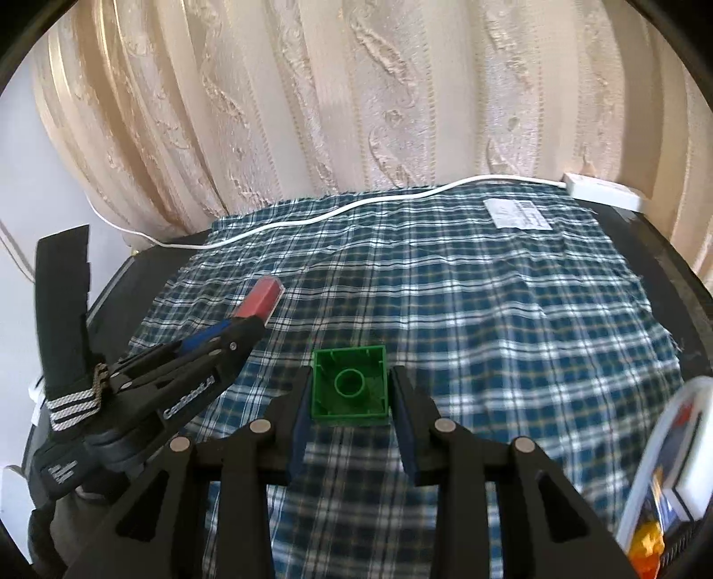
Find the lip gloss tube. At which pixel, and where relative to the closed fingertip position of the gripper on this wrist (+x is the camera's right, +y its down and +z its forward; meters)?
(260,301), offset (-0.072, -0.039, 0.076)

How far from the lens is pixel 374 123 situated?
327 mm

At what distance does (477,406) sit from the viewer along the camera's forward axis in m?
0.16

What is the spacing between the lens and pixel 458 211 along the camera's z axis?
32.7 centimetres

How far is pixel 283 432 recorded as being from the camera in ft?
0.26

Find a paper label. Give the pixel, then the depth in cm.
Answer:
[517,214], 29.6 cm

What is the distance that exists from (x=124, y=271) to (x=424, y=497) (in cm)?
76.9

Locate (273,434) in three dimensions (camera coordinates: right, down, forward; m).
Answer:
(-0.024, 0.040, 0.076)

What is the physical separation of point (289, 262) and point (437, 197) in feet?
0.76

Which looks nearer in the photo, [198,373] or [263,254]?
[198,373]

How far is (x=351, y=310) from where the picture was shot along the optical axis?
9.75 inches

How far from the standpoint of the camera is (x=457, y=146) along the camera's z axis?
0.33 metres

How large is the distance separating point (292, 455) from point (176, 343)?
14.5cm

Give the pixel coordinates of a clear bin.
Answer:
(664, 468)

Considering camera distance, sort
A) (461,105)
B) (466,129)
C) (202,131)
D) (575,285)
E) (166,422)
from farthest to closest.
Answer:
1. (202,131)
2. (466,129)
3. (461,105)
4. (575,285)
5. (166,422)

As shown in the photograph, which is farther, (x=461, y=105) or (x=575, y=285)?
(x=461, y=105)

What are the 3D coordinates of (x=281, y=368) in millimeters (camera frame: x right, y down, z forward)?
(-59, 54, 223)

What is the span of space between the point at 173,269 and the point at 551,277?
55.1cm

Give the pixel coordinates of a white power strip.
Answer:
(602, 189)

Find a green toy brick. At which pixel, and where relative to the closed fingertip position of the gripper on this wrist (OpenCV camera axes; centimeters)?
[349,385], offset (-0.2, -0.1, -1.3)

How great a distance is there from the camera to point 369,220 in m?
0.35

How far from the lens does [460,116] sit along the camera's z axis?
0.29 meters
